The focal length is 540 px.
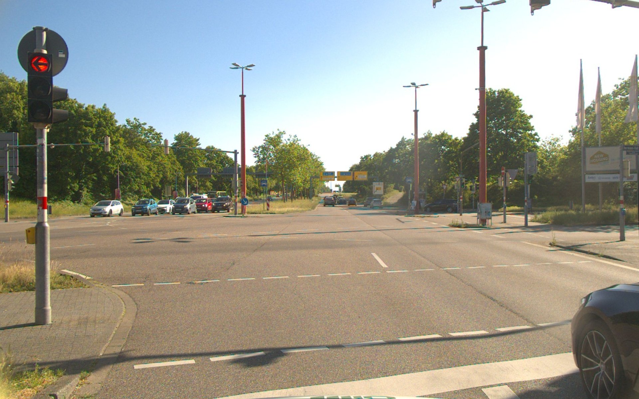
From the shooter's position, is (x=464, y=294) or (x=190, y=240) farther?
(x=190, y=240)

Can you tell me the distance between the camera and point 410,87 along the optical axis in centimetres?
5524

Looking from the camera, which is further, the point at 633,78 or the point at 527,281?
the point at 633,78

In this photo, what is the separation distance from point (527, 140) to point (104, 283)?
6504cm

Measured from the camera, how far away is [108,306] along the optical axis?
786 cm

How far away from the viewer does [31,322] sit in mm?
6700

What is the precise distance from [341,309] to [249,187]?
1432 inches

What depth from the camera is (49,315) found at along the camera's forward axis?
6.57 m

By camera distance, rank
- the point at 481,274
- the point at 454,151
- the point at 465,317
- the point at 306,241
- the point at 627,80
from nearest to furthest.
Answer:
the point at 465,317 < the point at 481,274 < the point at 306,241 < the point at 627,80 < the point at 454,151

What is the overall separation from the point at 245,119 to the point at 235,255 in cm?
3489

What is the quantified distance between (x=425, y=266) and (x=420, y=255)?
224cm

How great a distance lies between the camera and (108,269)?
1179 cm

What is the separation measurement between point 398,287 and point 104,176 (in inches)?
2735

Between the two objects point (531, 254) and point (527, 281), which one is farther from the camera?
point (531, 254)

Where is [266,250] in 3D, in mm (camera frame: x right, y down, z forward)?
(-1721, 1517, 15895)

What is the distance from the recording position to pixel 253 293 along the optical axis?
29.4 feet

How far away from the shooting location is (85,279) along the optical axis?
9.74m

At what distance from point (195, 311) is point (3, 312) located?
2615mm

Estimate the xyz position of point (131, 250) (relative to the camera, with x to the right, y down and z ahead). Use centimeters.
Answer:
(-561, 152, 1561)

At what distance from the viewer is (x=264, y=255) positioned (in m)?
14.6

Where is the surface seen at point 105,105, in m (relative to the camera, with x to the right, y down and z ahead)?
(-26.72, -10.58, 65.51)

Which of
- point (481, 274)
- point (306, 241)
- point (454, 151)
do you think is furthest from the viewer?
point (454, 151)

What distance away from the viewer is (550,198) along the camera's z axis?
6600 cm
